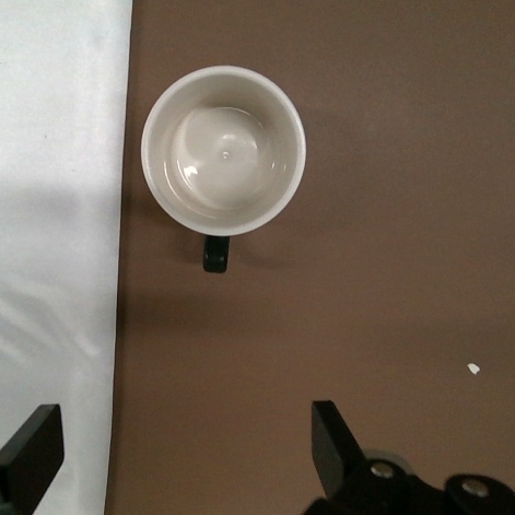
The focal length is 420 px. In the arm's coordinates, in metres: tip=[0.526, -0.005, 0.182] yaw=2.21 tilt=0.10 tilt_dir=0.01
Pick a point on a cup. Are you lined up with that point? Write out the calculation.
Cup: at (224, 137)
Going straight down, the gripper lands at: (213, 282)
Error right in the picture: about 0.010 m
Error up in the picture: about 0.114 m
Picture right, in the arm's axes = (cos(yaw), sin(yaw)) = (cos(2.21), sin(2.21)) = (-0.597, 0.803)
Picture up, in the arm's axes = (-sin(yaw), cos(yaw)) = (-0.803, -0.597)
Move = error right * picture right + error up * picture up = 0.010 * (-0.597, 0.803) + 0.114 * (-0.803, -0.597) = (-0.098, -0.060) m
Goal = tip + move = (0.526, -0.005) + (-0.098, -0.060) = (0.428, -0.065) m
Length of the move = sqrt((-0.098)^2 + (-0.060)^2) = 0.115 m
Lined up (within 0.02 m)? 0.115 >= 0.02, so no
